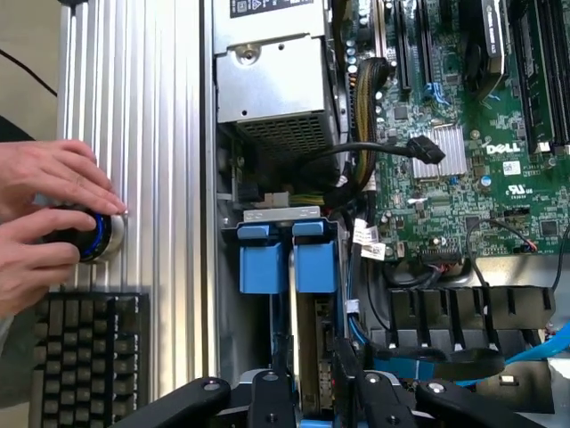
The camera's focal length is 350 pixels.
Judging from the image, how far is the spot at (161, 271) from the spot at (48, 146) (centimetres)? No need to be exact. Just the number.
17
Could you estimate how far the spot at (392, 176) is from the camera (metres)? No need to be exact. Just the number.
0.32
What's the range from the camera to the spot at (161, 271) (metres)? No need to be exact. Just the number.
0.39
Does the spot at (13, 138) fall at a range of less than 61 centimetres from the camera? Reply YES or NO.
NO
